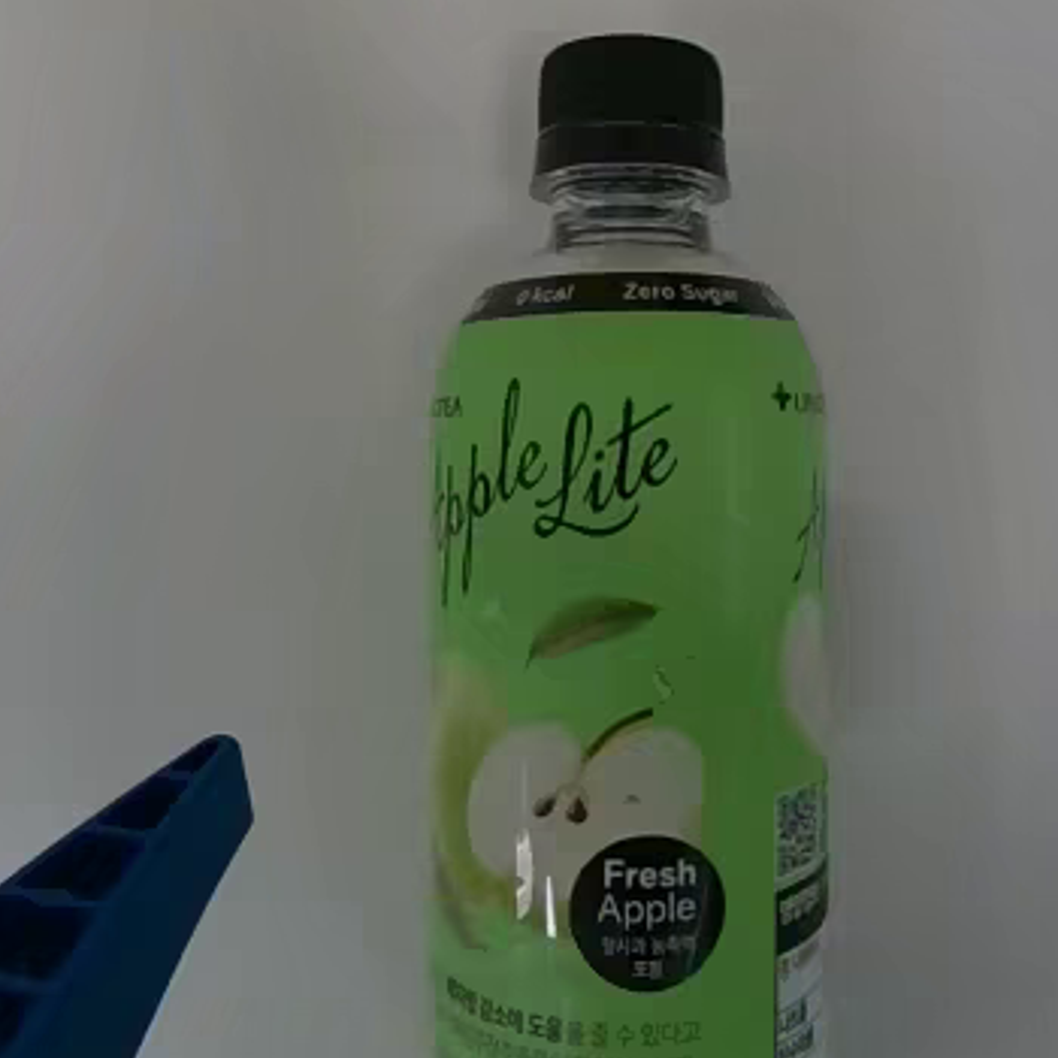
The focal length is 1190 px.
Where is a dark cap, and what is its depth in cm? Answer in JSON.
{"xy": [603, 98], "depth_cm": 18.2}
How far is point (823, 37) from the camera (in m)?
0.23
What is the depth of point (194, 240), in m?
0.22
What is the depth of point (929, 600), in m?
0.23
